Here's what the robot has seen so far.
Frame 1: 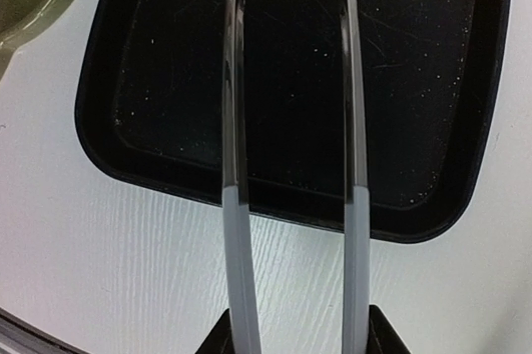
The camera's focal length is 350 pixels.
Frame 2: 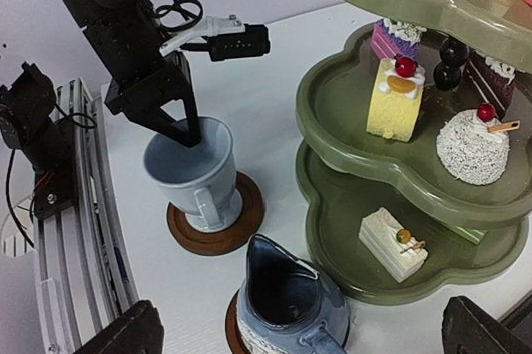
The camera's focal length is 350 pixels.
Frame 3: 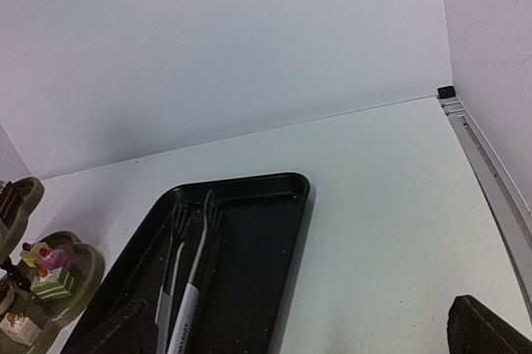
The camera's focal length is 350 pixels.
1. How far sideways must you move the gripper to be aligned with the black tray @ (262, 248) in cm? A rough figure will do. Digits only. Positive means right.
-5
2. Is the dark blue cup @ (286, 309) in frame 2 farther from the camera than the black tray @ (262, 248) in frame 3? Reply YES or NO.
NO
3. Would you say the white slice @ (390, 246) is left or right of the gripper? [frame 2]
right
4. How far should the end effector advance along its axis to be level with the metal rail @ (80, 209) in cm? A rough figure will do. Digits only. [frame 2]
24
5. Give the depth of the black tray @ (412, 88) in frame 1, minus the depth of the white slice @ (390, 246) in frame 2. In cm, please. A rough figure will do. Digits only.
-9
